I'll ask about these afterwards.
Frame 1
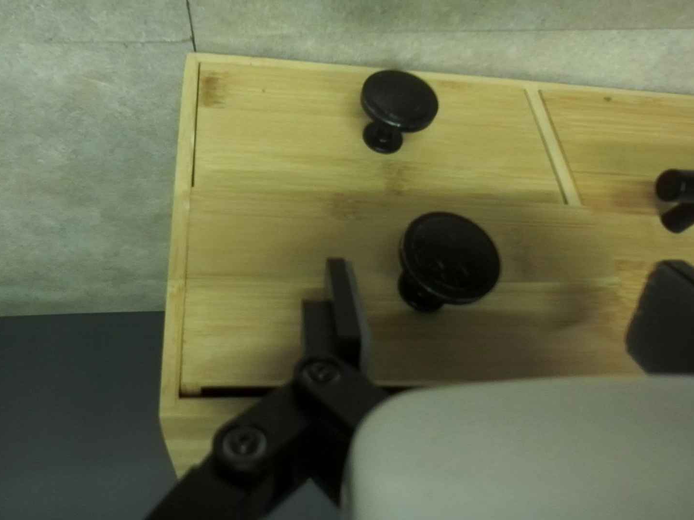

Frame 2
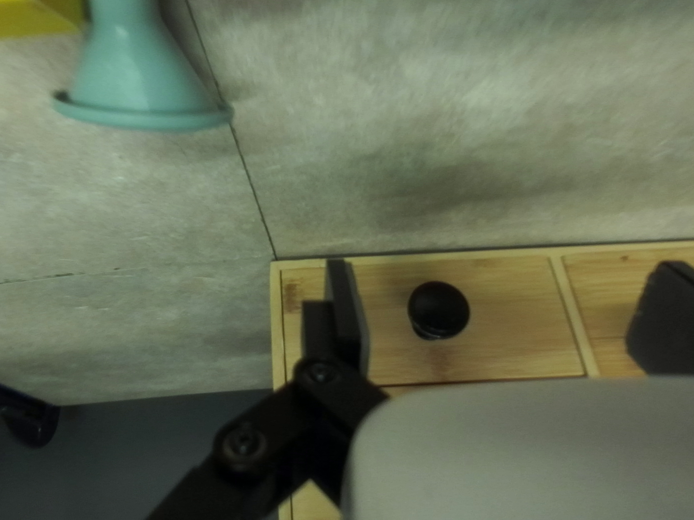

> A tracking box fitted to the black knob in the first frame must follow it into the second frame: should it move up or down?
down
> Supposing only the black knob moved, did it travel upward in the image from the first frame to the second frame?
no
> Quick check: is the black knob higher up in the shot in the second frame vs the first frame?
no
